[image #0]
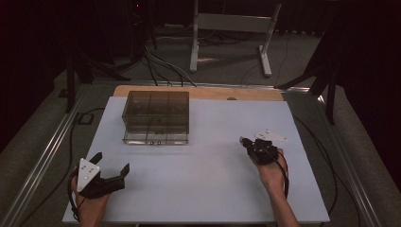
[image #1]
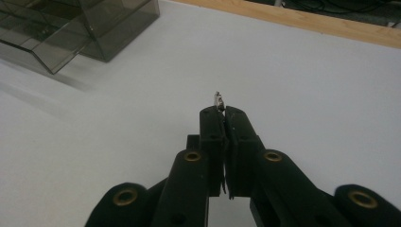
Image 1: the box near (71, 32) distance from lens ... 218 mm.
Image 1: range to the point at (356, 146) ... 191 mm.
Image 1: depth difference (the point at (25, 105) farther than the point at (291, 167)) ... 166 mm.
